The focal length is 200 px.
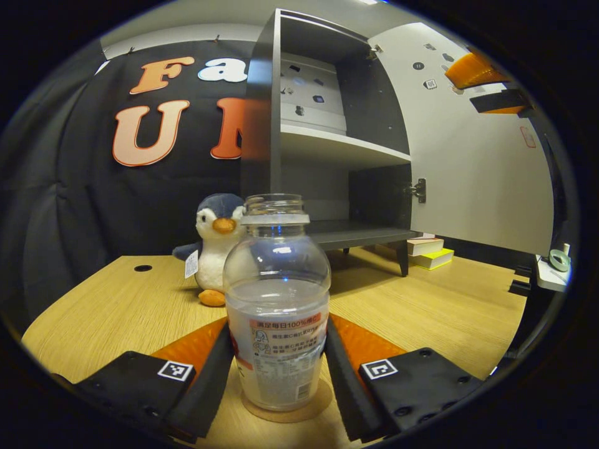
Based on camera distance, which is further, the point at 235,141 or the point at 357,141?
the point at 235,141

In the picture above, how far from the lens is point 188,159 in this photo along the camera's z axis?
1.933 ft

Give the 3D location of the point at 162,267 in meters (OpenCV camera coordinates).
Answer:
(-0.403, 0.147, 0.477)

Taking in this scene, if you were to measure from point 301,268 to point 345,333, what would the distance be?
6.3 cm

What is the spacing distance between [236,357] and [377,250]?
2.410ft

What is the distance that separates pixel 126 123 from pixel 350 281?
100.5cm

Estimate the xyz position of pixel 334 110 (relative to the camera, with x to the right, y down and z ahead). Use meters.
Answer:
(0.147, -0.487, 0.630)

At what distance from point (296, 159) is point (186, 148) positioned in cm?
41.9

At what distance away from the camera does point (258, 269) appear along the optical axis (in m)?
0.10

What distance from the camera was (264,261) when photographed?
100mm

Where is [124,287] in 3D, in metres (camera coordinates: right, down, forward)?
(-0.411, 0.172, 0.314)

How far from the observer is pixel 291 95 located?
56.0cm

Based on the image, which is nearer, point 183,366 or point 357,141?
point 183,366

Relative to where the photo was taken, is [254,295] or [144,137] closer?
[254,295]

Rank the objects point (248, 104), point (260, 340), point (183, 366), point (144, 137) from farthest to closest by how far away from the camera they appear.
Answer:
1. point (144, 137)
2. point (248, 104)
3. point (260, 340)
4. point (183, 366)

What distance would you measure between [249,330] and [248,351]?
0.02 metres

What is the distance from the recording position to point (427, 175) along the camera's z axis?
38.5 centimetres

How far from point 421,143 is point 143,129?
0.91 m

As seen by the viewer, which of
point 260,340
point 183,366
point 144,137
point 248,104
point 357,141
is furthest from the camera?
point 144,137

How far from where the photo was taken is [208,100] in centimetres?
58.3

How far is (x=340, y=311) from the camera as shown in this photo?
1.081ft

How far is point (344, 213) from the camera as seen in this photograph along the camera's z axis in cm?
66.7

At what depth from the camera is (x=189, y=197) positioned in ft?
2.00
